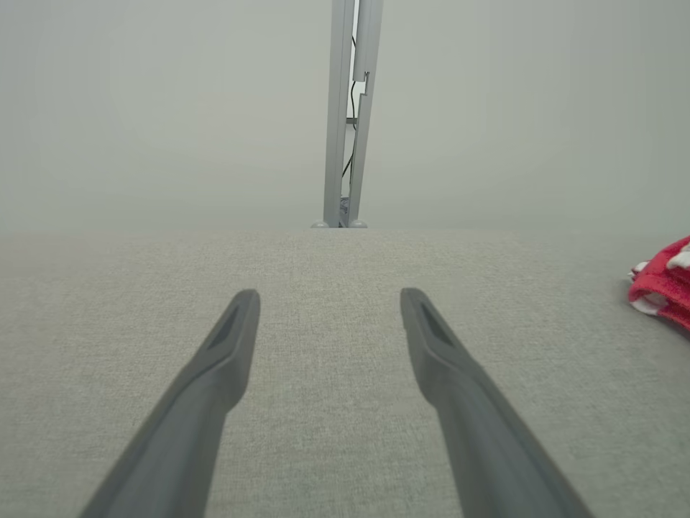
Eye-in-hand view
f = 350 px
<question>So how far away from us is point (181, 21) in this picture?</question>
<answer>502 millimeters</answer>
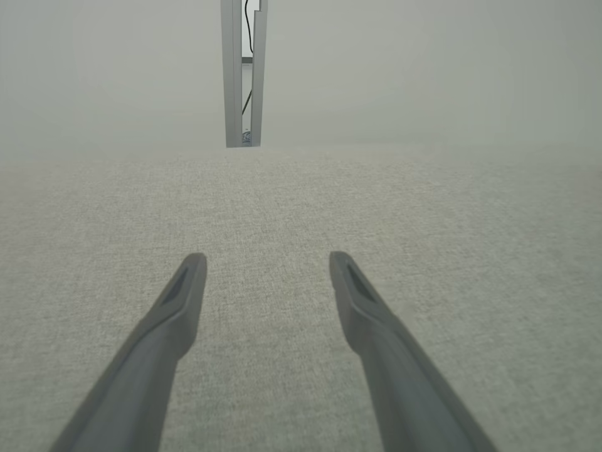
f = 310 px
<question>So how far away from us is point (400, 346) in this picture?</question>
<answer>69 millimeters</answer>
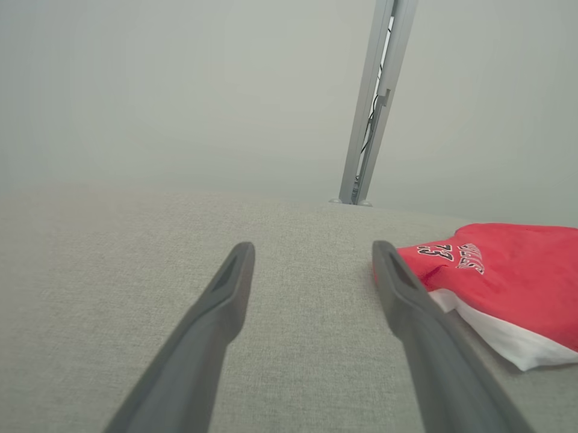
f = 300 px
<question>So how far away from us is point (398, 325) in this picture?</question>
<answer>77 millimeters</answer>
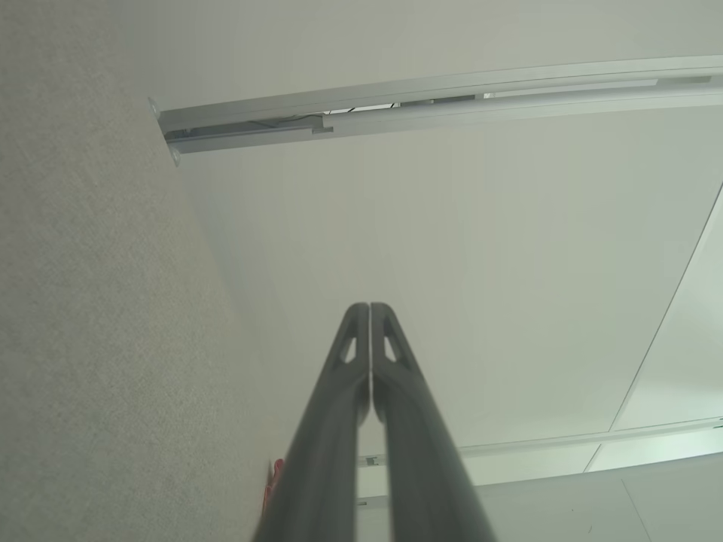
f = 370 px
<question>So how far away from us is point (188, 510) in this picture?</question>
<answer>277 millimeters</answer>
